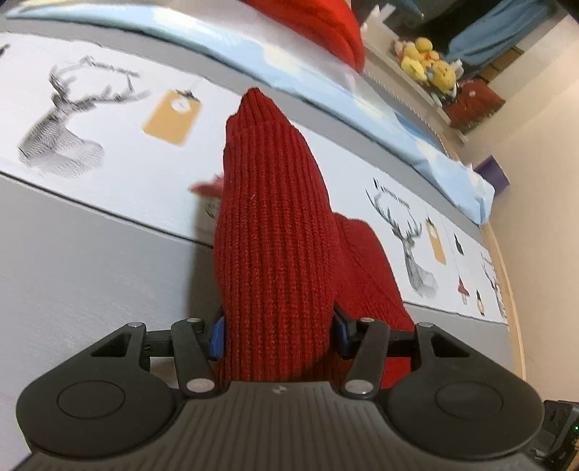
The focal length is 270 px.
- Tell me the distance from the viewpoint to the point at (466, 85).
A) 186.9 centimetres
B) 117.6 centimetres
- B
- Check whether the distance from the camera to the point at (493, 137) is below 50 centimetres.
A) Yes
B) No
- B
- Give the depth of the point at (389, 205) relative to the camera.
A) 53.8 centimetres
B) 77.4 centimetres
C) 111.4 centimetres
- A
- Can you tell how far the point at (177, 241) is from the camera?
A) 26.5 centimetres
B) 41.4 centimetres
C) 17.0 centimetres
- A
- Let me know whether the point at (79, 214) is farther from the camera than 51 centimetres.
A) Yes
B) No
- B
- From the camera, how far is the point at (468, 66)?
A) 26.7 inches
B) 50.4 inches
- B
